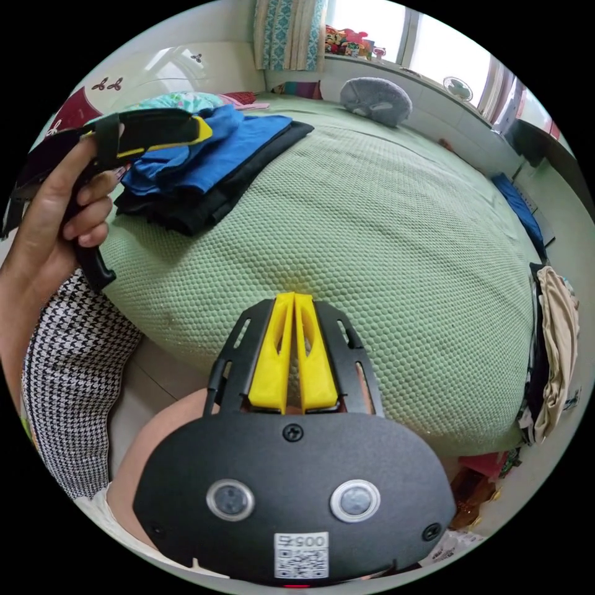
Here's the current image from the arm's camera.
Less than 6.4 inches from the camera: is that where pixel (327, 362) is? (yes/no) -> yes
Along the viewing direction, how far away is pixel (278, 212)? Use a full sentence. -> The distance from the camera to pixel (278, 212) is 7.6 inches.
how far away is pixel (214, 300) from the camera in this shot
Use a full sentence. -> Pixel (214, 300) lies at roughly 6.1 inches from the camera.
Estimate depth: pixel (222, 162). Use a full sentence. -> From where the picture was taken, pixel (222, 162) is about 6.7 inches away.
